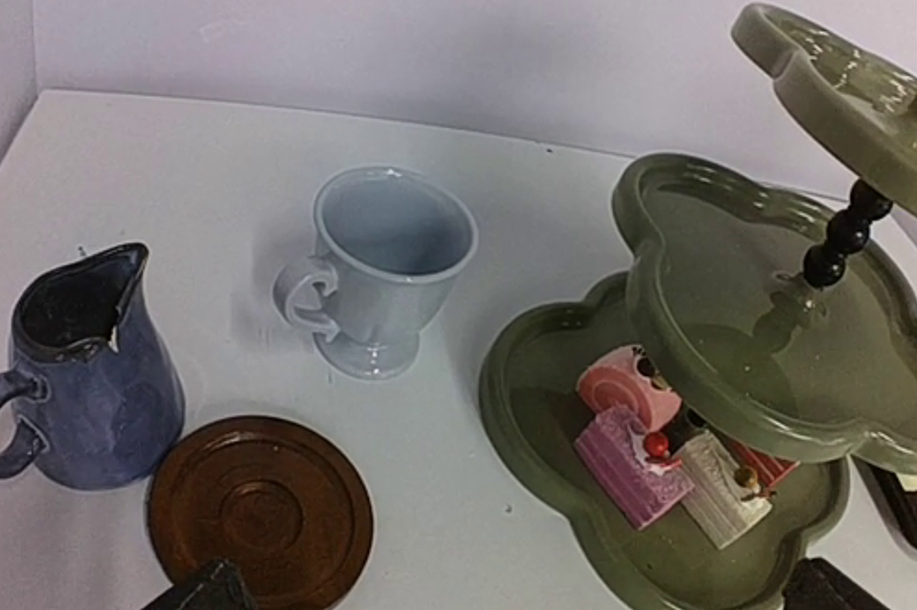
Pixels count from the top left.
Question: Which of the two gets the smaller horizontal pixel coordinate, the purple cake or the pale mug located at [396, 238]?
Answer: The pale mug

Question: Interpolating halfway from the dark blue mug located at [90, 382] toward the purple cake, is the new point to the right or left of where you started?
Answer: Right

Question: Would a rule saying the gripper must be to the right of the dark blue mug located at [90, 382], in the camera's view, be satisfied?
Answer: Yes

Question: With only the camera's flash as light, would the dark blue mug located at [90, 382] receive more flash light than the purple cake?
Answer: Yes

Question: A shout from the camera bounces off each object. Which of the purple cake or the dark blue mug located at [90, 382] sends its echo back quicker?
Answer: The dark blue mug

